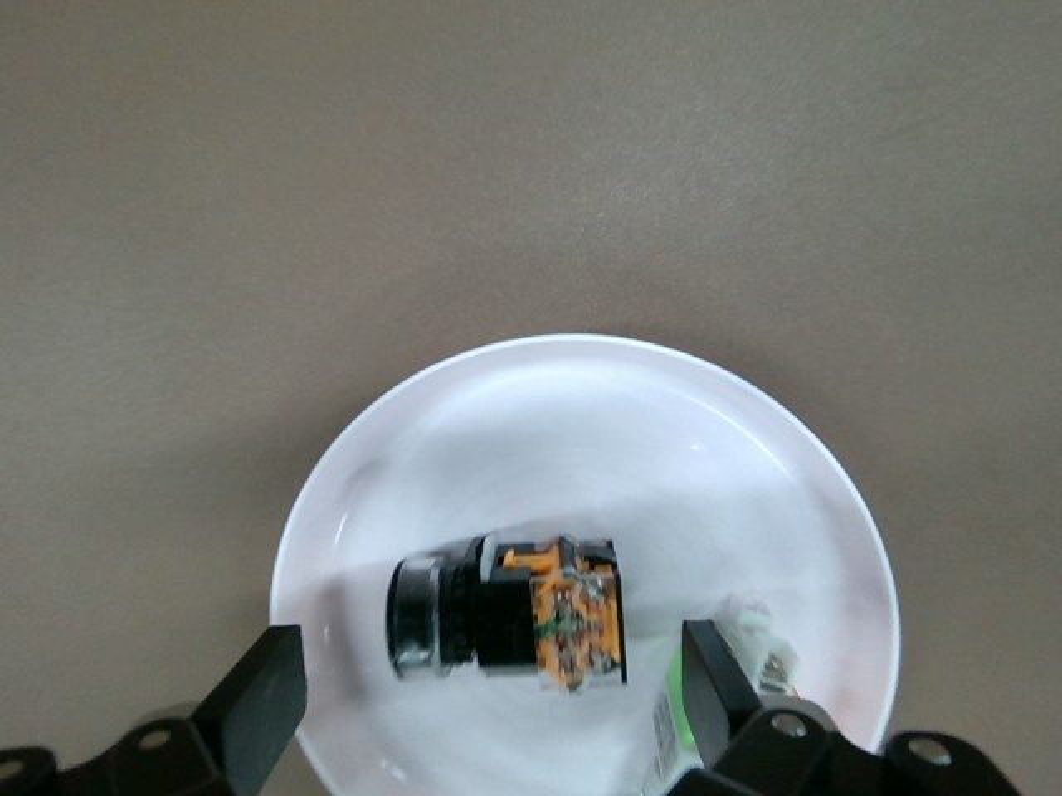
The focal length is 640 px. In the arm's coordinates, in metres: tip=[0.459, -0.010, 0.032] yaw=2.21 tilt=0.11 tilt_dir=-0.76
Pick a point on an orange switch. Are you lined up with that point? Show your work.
Orange switch: pixel (508, 609)
Going straight down, the gripper lands at: (504, 598)
Gap right in the image ≈ 0.001 m
Gap up in the image ≈ -0.003 m
Image right, in the arm's axes = (cos(yaw), sin(yaw)) = (cos(2.21), sin(2.21)) = (-0.597, 0.803)
Image up, in the arm's axes = (-sin(yaw), cos(yaw)) = (-0.803, -0.597)
Move = gap right × image right + gap up × image up = 0.001 × (-0.597, 0.803) + (-0.003) × (-0.803, -0.597) = (0.002, 0.003) m
Target = tip + move = (0.459, -0.010) + (0.002, 0.003) = (0.461, -0.007) m
Distance to move = √(0.002² + 0.003²) = 0.004 m
Lined up (within 0.02 m)? 0.004 < 0.02, so yes
